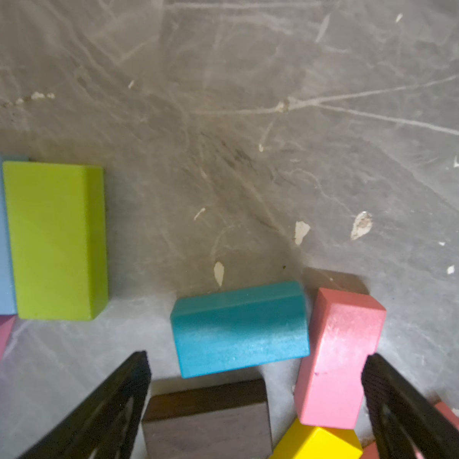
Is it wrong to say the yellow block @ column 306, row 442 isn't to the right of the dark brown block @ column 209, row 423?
Yes.

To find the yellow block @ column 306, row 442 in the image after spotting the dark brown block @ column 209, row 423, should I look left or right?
Right.

